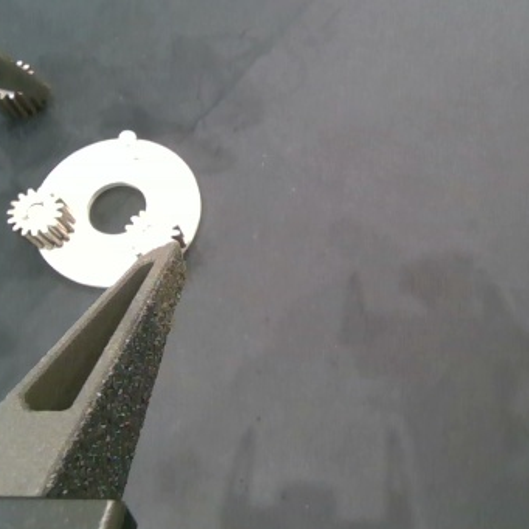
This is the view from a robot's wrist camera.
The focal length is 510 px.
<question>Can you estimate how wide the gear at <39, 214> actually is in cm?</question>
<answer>Approximately 5.1 centimetres.</answer>
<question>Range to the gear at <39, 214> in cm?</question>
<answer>Close to 40.0 centimetres.</answer>
